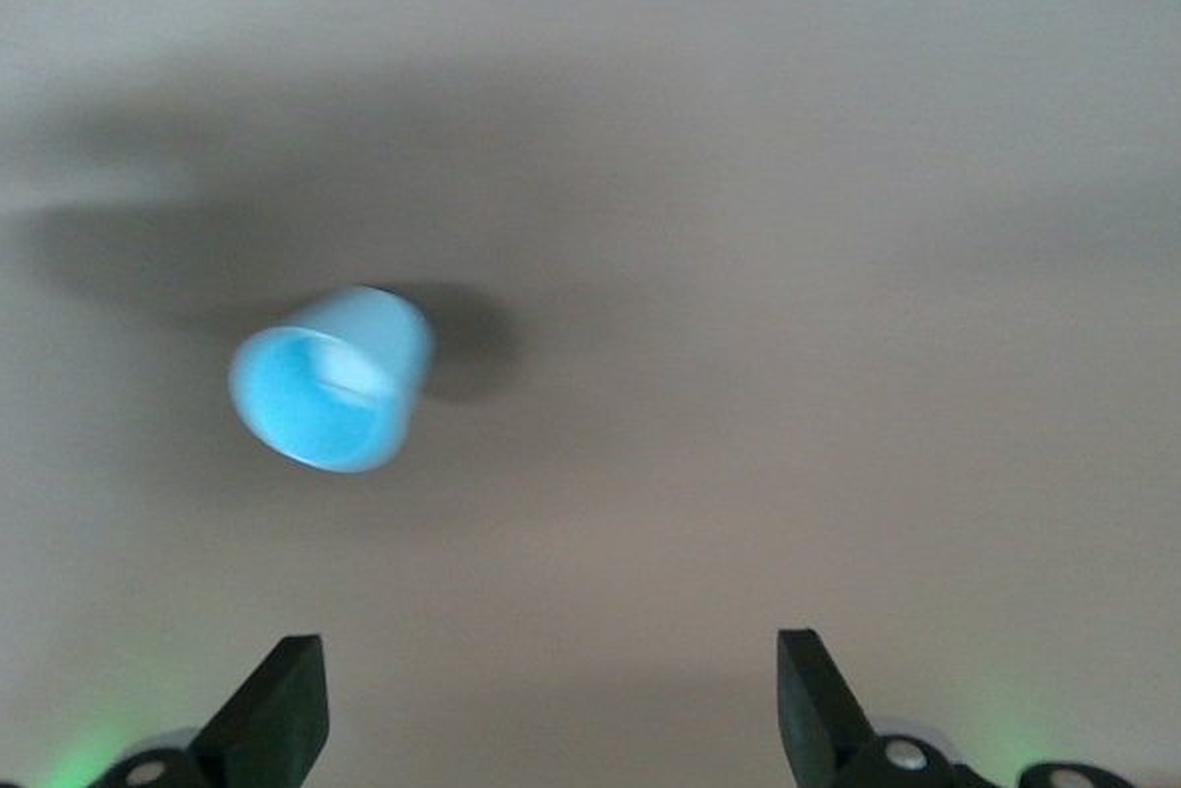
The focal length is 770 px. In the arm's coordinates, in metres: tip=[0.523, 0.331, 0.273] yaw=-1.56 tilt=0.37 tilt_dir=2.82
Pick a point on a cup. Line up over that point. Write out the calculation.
Cup: pixel (326, 384)
Going straight down, the gripper lands at: (644, 245)
Offset right in the picture ≈ -0.160 m
Offset up in the picture ≈ -0.059 m
Picture right, in the arm's axes = (cos(yaw), sin(yaw)) = (cos(-1.56), sin(-1.56)) = (0.011, -1.000)
Picture up, in the arm's axes = (-sin(yaw), cos(yaw)) = (1.000, 0.011)
Move = offset right × picture right + offset up × picture up = -0.160 × (0.011, -1.000) + (-0.059) × (1.000, 0.011) = (-0.061, 0.159) m
Goal = tip + move = (0.523, 0.331) + (-0.061, 0.159) = (0.462, 0.490) m
Length of the move = √((-0.061)² + 0.159²) = 0.170 m
Lined up before the move (within 0.02 m)? 0.170 ≥ 0.02, so no
